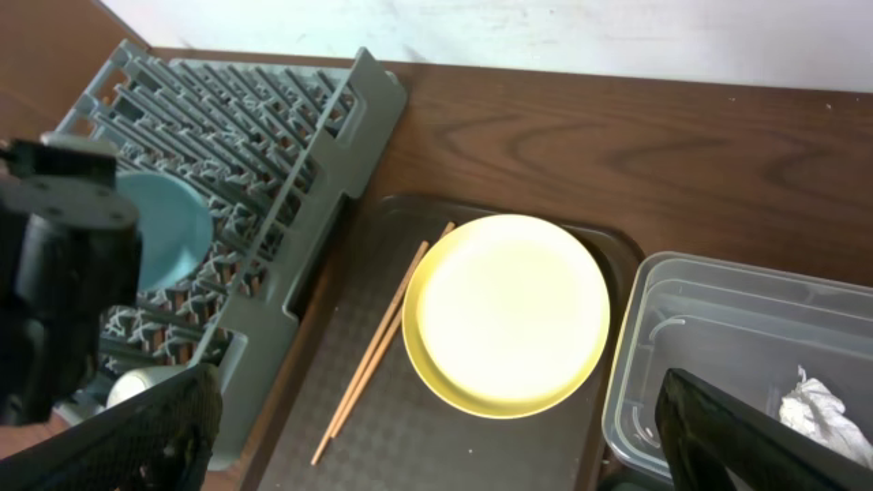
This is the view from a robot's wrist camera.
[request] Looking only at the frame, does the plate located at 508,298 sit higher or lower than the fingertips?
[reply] Higher.
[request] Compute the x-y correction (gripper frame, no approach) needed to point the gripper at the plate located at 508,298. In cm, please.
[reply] Right 6.8 cm and down 14.7 cm.
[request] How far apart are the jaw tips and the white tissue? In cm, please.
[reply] 33.1 cm.
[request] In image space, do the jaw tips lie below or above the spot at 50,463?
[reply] Above.
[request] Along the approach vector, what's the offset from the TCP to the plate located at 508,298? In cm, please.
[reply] 28.4 cm.
